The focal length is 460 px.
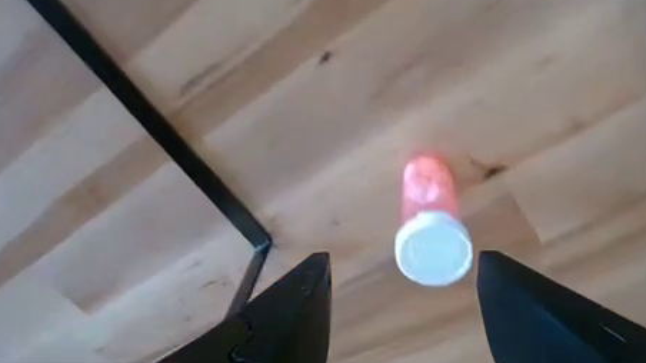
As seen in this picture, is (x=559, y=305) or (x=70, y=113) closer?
(x=559, y=305)

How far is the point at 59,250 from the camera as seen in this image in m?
0.269

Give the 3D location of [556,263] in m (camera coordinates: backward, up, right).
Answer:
(-0.224, -0.042, 0.119)

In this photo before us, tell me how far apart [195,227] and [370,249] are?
0.092m

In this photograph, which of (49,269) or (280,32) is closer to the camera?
(280,32)

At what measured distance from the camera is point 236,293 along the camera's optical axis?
264 mm

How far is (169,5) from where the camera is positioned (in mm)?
200

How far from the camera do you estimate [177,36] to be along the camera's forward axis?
0.205 metres

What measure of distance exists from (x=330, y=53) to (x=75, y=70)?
0.117 meters

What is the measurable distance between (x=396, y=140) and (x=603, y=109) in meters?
0.090

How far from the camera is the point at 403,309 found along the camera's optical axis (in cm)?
25.1

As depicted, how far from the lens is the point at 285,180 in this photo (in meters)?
0.228

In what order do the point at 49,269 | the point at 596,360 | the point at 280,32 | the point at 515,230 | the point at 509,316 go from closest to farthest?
the point at 596,360, the point at 509,316, the point at 280,32, the point at 515,230, the point at 49,269

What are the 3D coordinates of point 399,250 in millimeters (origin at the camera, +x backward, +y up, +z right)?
(-158, -24, 27)

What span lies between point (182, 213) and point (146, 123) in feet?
0.161

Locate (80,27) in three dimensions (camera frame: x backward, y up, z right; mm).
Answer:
(-209, 66, -103)

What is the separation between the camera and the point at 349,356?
0.272 m

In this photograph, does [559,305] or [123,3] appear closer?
[559,305]

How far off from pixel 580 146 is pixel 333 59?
0.379 feet

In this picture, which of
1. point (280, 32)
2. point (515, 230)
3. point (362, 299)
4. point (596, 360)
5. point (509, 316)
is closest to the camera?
point (596, 360)

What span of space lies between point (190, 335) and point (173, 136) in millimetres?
127

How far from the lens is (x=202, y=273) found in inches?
10.29

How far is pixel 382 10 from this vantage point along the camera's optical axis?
18.7 centimetres
